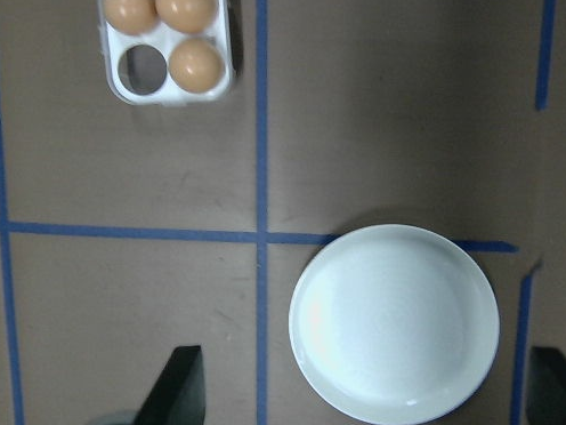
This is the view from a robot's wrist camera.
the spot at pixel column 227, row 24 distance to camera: 42.7 cm.
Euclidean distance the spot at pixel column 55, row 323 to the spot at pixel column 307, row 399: 24.8 cm.
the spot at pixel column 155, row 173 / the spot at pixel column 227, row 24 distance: 14.4 cm.
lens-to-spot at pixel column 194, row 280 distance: 49.2 cm.
